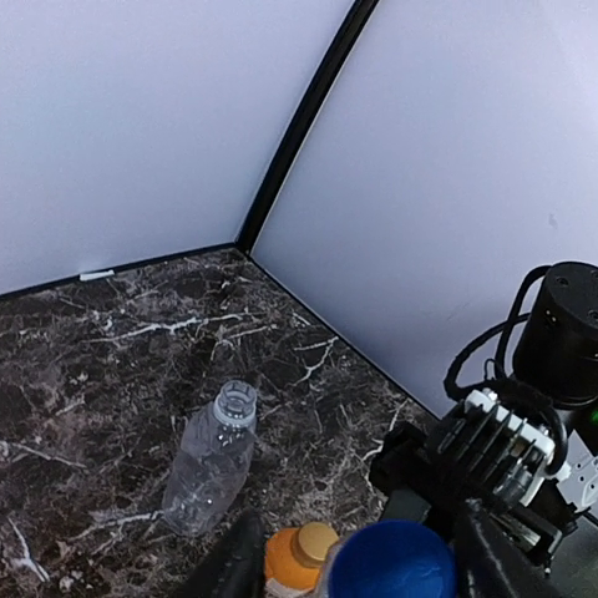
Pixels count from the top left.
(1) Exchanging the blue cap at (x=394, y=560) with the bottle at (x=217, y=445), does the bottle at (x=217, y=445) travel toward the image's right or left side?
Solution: Right
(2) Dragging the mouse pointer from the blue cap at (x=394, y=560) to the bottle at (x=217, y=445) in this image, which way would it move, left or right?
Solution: Left
